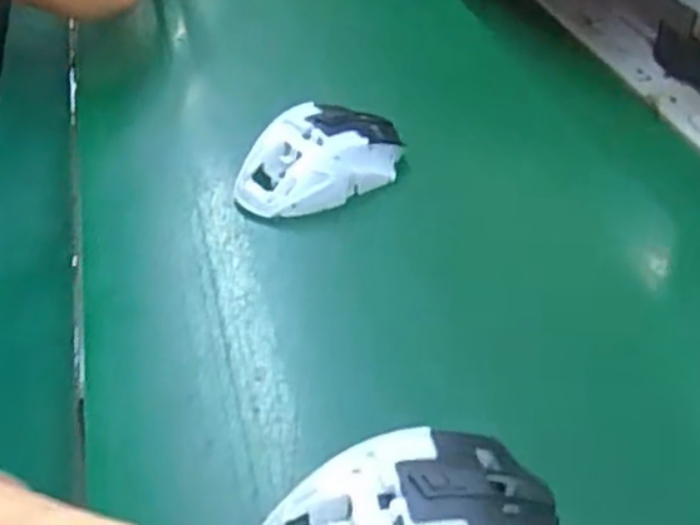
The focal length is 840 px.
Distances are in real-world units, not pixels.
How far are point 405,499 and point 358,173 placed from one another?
0.753 feet

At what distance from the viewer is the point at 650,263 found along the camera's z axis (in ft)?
1.674

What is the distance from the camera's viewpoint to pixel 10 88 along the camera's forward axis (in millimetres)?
598

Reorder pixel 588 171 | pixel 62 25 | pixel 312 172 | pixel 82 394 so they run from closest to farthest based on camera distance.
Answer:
pixel 82 394, pixel 312 172, pixel 588 171, pixel 62 25

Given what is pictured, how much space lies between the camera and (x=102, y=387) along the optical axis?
0.415 meters

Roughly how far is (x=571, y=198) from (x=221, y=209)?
22.6cm

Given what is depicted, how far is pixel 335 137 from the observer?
0.507 meters

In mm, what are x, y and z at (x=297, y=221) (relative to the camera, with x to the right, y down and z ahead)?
(-32, -26, 503)

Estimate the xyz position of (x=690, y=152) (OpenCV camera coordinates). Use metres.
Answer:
(0.225, -0.074, 0.559)

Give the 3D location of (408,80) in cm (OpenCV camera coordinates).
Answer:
(4.4, -13.9, 63.0)

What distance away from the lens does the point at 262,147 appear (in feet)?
1.685

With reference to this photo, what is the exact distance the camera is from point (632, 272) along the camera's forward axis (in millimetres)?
508

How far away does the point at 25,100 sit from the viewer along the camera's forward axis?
0.594 metres

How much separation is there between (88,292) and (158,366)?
0.074 metres

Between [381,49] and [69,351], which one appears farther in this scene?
[381,49]

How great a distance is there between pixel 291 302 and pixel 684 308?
21.9 cm

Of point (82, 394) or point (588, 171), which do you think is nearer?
point (82, 394)

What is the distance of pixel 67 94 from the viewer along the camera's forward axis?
610mm

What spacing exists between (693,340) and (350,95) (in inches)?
11.83

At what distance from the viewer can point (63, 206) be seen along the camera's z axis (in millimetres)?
509

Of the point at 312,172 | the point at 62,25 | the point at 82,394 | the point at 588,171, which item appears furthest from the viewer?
the point at 62,25

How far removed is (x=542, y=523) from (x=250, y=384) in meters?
0.148

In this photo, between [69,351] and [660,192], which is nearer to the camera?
[69,351]
